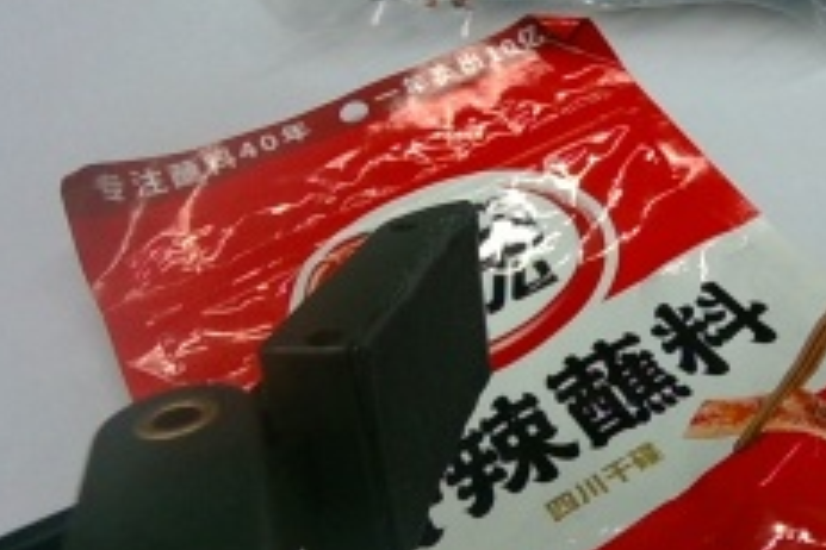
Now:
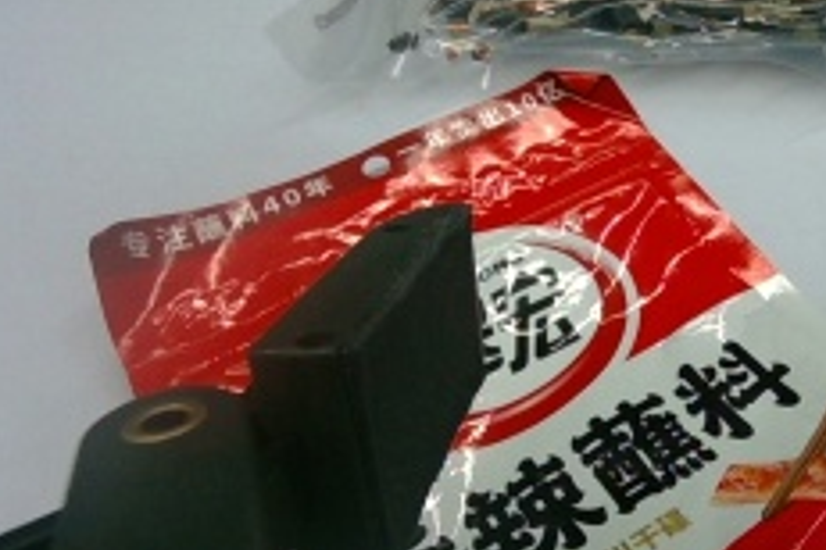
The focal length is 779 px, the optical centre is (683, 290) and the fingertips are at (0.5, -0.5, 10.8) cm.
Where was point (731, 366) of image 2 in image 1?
[708, 305]
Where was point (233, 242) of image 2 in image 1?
[208, 187]
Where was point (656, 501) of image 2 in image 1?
[628, 436]
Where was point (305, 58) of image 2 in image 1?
[284, 7]
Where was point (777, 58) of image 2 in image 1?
[762, 2]
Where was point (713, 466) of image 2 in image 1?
[687, 401]
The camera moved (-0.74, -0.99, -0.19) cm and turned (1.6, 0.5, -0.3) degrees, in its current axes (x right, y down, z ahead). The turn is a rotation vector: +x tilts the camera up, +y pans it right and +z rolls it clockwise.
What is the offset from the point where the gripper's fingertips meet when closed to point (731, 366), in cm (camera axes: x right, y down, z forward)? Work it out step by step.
Same point in image 1: (708, 305)
Lens distortion: small
Corrected for the turn = (708, 305) rotated by (-1.6, -0.5, 0.3) degrees = (701, 327)
Parallax in y = 327 - 366 = -39 px
Pixels from centre = 327 - 290 = 37 px
Depth = (focal length * move down - pixels from centre * move ahead) / parallax = (779 * (-0.99) - 37 * (-0.19)) / (-39) = (-771.21 - (-7.03)) / (-39) = -764.18 / (-39) = 19.6 cm
Right of the camera = (x - centre x) * depth / focal length = (731 - 683) * 19.6 / 779 = 1.2 cm
Down from the camera = (y - centre y) * depth / focal length = (366 - 290) * 19.6 / 779 = 1.9 cm
Offset = (right, down, depth) - fingertips = (1.2, 1.9, 19.6) - (0.5, -0.5, 10.8) = (0.7, 2.4, 8.8) cm
Between the fingers? no
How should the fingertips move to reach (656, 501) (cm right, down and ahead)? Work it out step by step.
Same point in image 1: (628, 436)
Lens distortion: small
Corrected for the turn = (628, 436) rotated by (-1.6, -0.5, 0.3) degrees = (620, 458)
Parallax in y = 458 - 501 = -43 px
Pixels from centre = 458 - 290 = 168 px
Depth = (focal length * move down - pixels from centre * move ahead) / parallax = (779 * (-0.99) - 168 * (-0.19)) / (-43) = (-771.21 - (-31.92)) / (-43) = -739.29 / (-43) = 17.2 cm
Right of the camera = (x - centre x) * depth / focal length = (656 - 683) * 17.2 / 779 = -0.6 cm
Down from the camera = (y - centre y) * depth / focal length = (501 - 290) * 17.2 / 779 = 4.7 cm
Offset = (right, down, depth) - fingertips = (-0.6, 4.7, 17.2) - (0.5, -0.5, 10.8) = (-1.1, 5.2, 6.4) cm
Between the fingers? no
